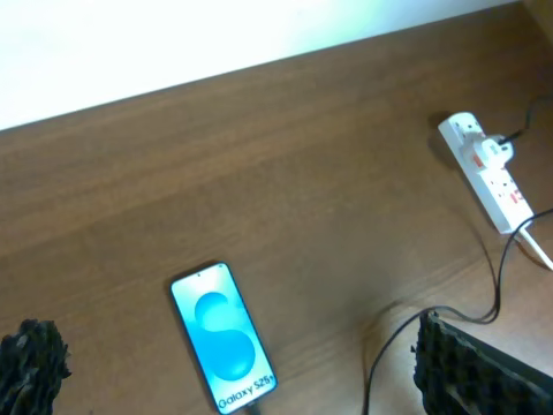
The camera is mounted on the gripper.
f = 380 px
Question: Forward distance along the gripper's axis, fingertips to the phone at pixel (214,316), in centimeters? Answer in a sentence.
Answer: Ignoring sideways offset, the phone at pixel (214,316) is ahead of the fingertips along the gripper's pointing direction by 26.7 centimeters.

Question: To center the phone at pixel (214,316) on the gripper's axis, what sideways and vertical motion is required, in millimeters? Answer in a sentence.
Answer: To line the gripper up with the phone at pixel (214,316) in its own frame, it should move 33 millimeters left and 234 millimeters down.

